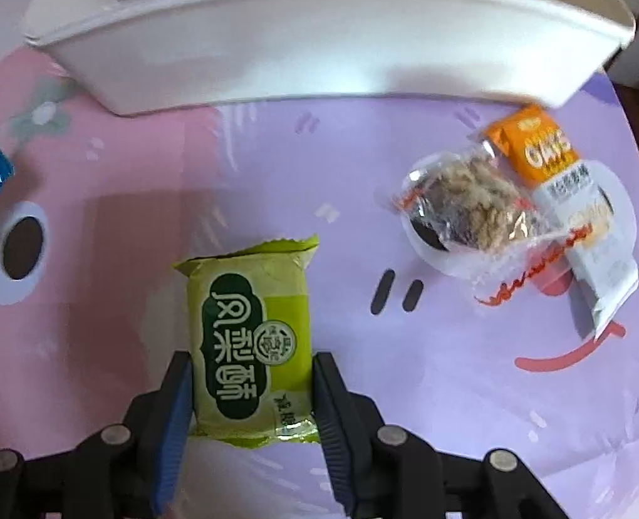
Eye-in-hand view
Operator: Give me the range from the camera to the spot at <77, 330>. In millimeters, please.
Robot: The spot at <77, 330> appears at a camera distance of 168 mm.
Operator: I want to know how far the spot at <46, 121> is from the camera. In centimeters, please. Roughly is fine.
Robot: Along the camera's viewing axis, the spot at <46, 121> is 20 cm out.
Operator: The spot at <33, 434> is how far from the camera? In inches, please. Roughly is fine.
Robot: The range from the camera to the spot at <33, 434> is 6 in.
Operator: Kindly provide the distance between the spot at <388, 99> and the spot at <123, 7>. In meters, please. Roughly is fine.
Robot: As the crow flies, the spot at <388, 99> to the spot at <123, 7> is 0.14 m.
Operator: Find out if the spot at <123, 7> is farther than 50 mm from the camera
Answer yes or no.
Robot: Yes.
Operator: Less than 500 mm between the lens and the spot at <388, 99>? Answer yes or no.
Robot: Yes.
